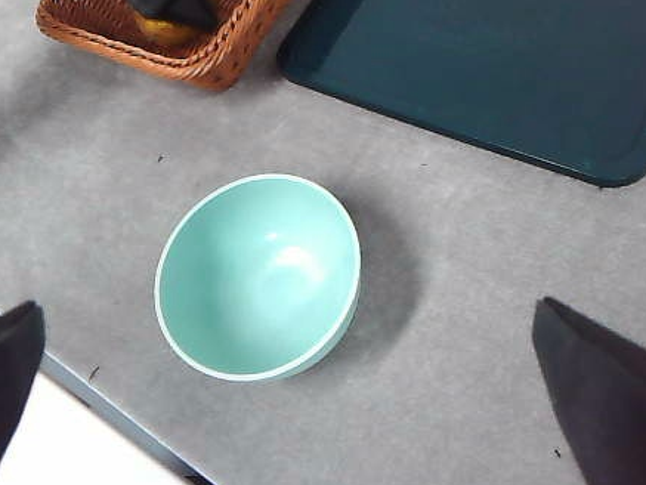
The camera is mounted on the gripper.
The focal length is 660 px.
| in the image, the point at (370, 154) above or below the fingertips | above |
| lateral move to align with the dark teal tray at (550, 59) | right: 170 mm |
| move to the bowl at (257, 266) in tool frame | left: 20 mm, then down: 143 mm, then forward: 265 mm |
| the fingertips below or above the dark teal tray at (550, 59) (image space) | below |
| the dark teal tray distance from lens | 436 mm |
